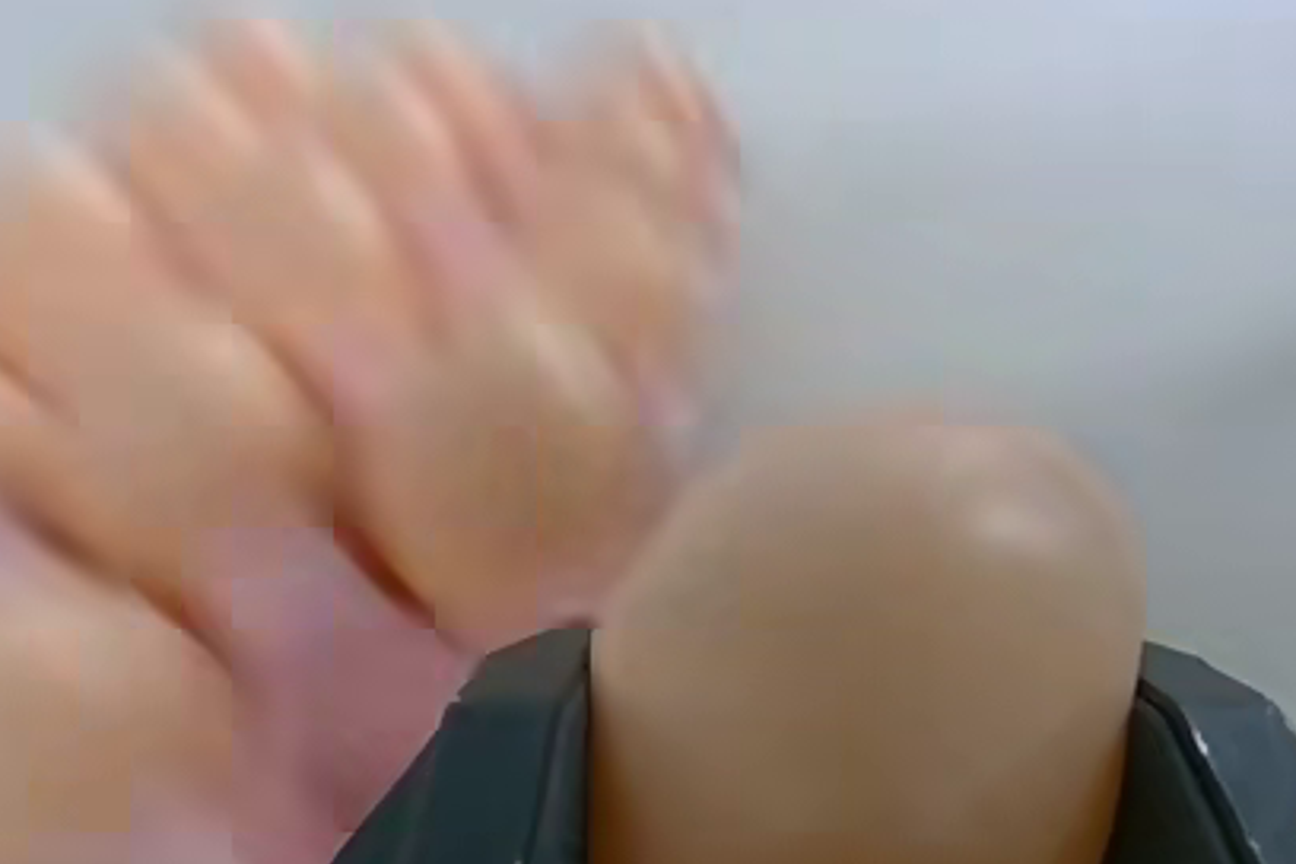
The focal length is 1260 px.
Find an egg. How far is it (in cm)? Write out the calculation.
Position in the image: (871, 649)
Edges: (594, 728), (1121, 736)
Apparent size = sqrt((1121 - 594)**2 + (736 - 728)**2) = 527 px
Real size ~ 3.4 cm
Depth = focal length * real size / apparent size = 1260 * 3.4 / 527 = 8.1 cm
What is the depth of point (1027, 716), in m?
0.077
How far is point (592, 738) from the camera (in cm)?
8.3
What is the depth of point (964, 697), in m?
0.076
